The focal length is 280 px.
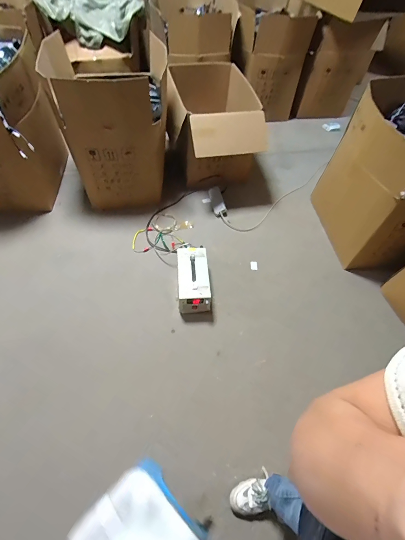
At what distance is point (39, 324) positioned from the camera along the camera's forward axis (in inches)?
70.23

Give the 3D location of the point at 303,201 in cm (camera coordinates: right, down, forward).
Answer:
(61.4, -41.4, 171.9)

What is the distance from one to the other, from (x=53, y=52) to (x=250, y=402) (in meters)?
1.861

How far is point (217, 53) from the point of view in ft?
6.136

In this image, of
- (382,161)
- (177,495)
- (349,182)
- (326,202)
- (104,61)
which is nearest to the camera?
(177,495)

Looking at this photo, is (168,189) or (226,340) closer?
(226,340)

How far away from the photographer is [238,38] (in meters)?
1.787

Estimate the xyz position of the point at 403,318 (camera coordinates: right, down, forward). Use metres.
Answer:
(0.915, 0.221, 1.292)

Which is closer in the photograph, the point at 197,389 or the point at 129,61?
the point at 197,389

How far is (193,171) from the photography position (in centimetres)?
180.8

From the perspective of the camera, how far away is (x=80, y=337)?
1.637m

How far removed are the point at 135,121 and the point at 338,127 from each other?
6.072 feet

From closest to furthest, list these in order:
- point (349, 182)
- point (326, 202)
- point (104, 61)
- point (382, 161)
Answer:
point (382, 161) → point (349, 182) → point (326, 202) → point (104, 61)

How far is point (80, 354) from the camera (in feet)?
5.246

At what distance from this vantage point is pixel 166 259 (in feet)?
5.040

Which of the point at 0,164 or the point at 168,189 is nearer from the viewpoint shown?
the point at 0,164

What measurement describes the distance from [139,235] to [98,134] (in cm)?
55.1

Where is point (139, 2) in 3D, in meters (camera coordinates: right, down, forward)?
(-0.363, -1.549, 1.639)

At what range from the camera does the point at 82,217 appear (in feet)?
5.642

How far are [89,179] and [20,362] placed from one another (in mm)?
1195

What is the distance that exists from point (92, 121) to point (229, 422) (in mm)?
1477

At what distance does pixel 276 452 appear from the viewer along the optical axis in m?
1.184

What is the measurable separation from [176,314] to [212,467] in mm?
628
